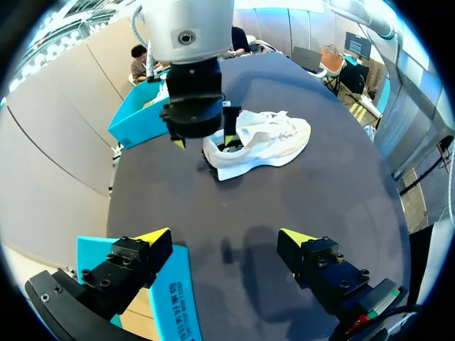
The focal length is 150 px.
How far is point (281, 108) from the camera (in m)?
0.467
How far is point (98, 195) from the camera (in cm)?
113.8
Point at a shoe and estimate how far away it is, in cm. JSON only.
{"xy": [267, 142], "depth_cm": 30.3}
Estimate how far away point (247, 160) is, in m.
0.327
